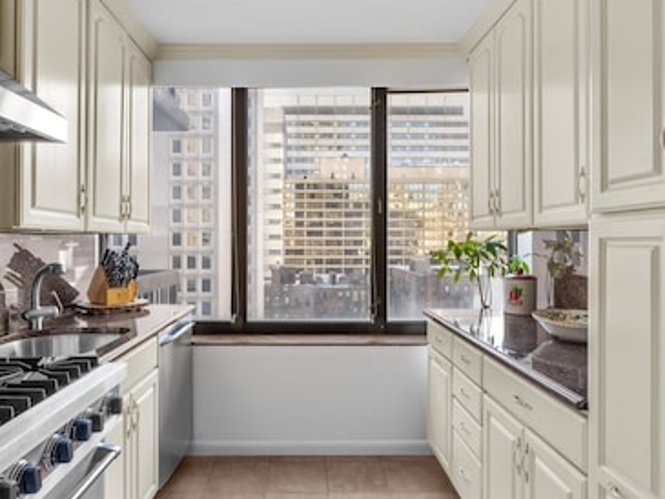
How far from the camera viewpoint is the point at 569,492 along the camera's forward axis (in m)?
1.68

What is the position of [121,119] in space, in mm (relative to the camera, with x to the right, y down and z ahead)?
(-1054, -650, 3039)

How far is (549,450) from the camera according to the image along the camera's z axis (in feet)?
5.94

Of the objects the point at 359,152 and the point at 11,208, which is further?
the point at 359,152

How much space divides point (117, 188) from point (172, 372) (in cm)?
96

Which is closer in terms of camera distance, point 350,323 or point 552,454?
point 552,454

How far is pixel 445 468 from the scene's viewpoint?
321 cm

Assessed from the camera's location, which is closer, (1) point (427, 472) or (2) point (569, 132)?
(2) point (569, 132)

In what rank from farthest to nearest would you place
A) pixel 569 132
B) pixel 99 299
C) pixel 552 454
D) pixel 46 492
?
1. pixel 99 299
2. pixel 569 132
3. pixel 552 454
4. pixel 46 492

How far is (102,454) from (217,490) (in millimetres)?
1686

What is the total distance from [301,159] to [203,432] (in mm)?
1788

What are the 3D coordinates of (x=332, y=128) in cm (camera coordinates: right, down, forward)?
(0, -77, 391)

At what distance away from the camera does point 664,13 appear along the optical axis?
1.15m

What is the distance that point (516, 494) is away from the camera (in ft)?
6.86

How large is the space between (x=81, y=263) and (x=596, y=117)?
286 centimetres

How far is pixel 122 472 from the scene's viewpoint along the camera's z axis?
7.71 feet

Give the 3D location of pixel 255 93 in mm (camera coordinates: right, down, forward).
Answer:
(-488, -992, 3894)

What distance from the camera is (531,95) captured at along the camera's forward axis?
256 centimetres

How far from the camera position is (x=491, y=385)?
2380 mm

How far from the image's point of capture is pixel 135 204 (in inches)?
128

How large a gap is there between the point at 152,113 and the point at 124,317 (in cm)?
136

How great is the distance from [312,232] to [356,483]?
59.4 inches

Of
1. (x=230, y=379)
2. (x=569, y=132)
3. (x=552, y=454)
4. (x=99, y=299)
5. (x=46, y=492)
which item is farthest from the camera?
(x=230, y=379)
